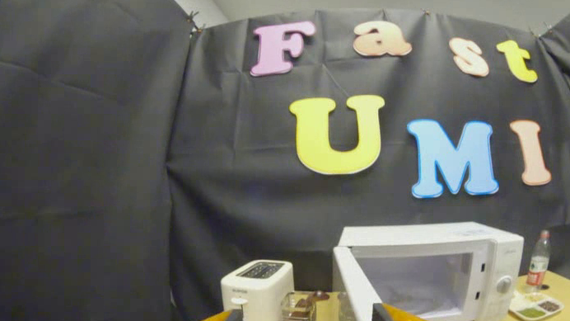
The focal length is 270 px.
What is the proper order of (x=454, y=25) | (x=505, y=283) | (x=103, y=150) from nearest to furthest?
(x=505, y=283) → (x=103, y=150) → (x=454, y=25)

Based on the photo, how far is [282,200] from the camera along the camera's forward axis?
0.908 meters

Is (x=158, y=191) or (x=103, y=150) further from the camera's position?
(x=158, y=191)

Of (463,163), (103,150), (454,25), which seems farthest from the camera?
(454,25)

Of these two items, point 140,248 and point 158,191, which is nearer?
point 140,248

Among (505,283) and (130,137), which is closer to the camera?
(505,283)

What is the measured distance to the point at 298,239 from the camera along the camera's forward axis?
864mm

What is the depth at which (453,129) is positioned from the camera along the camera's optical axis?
2.815 ft

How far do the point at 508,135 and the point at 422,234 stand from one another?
2.337 feet

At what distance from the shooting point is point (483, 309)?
0.384m

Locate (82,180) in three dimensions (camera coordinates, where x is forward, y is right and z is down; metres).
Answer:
(0.611, -0.603, 0.042)

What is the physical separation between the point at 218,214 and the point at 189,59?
861 mm

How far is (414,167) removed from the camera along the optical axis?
85.3 cm

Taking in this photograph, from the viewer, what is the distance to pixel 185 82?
111.0cm

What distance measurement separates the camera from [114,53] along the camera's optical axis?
75.2cm

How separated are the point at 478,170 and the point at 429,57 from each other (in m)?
0.594

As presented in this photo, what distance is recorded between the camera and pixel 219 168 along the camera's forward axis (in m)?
0.980

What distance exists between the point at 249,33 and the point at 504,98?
4.106ft

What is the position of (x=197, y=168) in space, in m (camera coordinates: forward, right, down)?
(0.982, -0.341, 0.030)

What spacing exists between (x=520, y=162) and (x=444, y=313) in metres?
0.783

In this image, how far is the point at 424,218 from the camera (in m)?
0.799

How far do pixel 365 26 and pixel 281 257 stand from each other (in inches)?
47.06

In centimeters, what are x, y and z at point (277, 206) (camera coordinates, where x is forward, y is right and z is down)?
(90.5, -2.8, 18.2)
